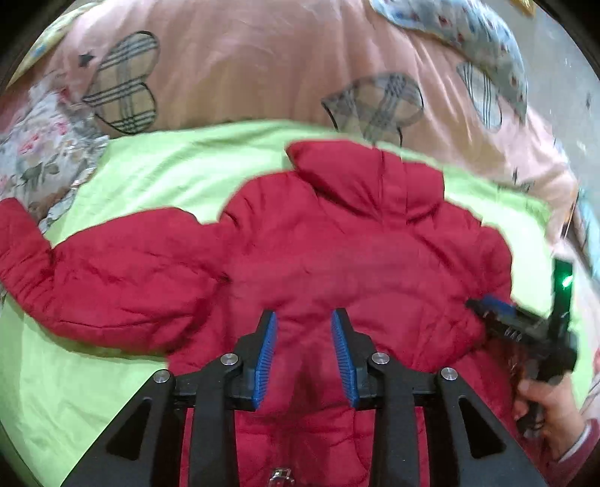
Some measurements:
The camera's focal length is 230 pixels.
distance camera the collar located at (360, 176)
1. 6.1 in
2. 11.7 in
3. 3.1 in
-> 2
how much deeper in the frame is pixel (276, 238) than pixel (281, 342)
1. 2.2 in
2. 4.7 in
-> 1
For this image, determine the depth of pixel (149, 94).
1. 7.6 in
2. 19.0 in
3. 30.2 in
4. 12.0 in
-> 4
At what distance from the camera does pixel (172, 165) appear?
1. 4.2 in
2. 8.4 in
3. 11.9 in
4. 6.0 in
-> 3
